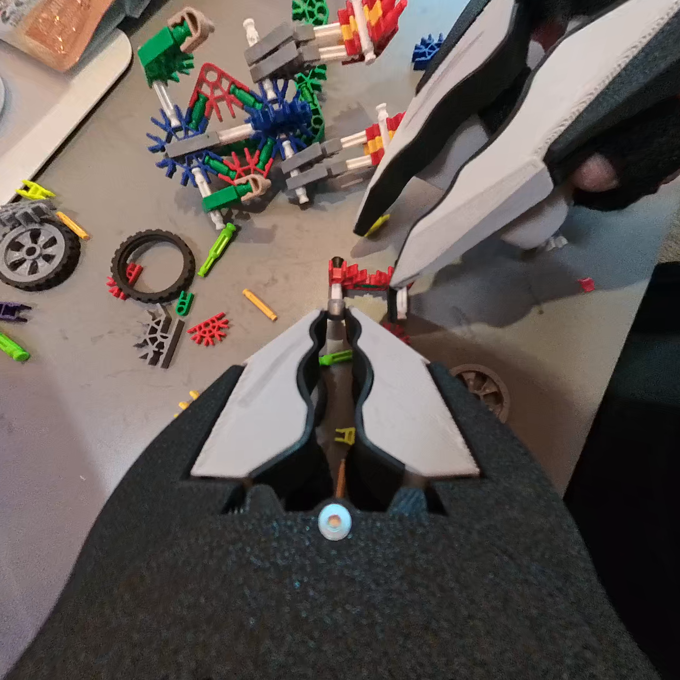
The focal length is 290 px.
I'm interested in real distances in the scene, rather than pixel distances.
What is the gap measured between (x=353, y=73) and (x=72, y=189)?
20.8 cm

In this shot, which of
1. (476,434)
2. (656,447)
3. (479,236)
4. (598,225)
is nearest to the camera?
(476,434)

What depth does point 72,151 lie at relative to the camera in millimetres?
190

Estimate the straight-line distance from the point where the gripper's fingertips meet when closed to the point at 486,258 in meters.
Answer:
0.10

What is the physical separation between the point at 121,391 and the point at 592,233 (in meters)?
0.30

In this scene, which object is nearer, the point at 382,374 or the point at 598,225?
the point at 382,374

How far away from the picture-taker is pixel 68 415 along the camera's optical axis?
15.5 cm

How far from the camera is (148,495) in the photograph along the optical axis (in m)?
0.06

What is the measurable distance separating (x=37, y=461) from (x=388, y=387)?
19.2 centimetres

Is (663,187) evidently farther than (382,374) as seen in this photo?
Yes

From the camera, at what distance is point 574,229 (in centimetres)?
18.1

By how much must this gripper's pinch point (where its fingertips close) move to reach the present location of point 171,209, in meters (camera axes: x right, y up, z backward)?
(-0.107, 0.068, -0.030)

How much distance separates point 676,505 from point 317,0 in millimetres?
325

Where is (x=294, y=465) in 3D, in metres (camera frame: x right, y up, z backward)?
(-0.011, -0.030, -0.069)

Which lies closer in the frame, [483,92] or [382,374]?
[382,374]

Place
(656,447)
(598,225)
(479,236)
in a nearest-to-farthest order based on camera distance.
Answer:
(479,236) → (656,447) → (598,225)

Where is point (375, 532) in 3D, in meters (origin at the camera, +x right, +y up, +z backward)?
(0.006, -0.034, -0.050)

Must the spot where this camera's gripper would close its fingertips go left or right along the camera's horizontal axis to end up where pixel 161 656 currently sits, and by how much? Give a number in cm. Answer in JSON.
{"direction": "left", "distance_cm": 2.4}

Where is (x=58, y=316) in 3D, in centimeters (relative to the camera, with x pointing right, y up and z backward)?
(-16.4, 1.4, -16.7)

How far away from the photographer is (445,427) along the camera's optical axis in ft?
0.24

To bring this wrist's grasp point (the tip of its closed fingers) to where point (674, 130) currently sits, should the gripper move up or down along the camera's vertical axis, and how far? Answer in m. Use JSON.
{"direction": "up", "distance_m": 0.045}

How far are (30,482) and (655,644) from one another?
0.952 feet

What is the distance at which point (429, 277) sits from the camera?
174 mm

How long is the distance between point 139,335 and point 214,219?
0.08m

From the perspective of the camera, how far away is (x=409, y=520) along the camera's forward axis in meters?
0.05

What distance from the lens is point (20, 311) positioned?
16.7cm

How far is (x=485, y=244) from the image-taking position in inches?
7.03
